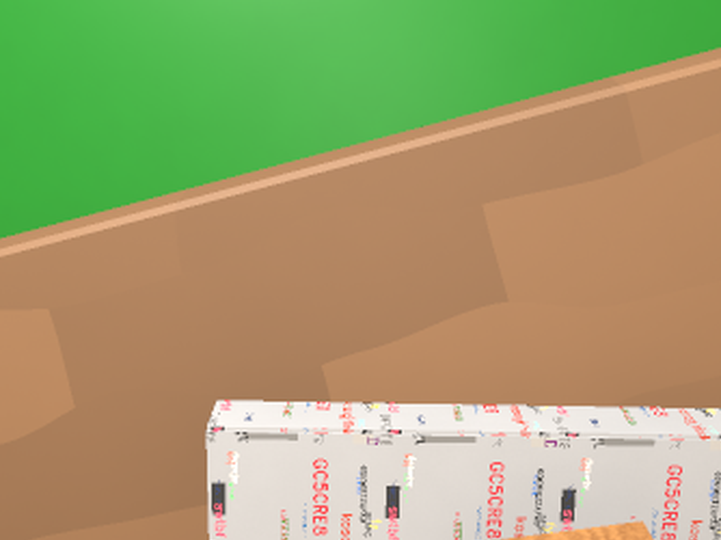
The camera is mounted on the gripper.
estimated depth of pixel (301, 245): 0.28 meters
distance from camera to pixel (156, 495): 0.30 meters
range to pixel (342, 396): 0.30 meters
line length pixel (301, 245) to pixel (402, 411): 0.06 meters
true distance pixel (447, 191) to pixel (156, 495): 0.13 meters
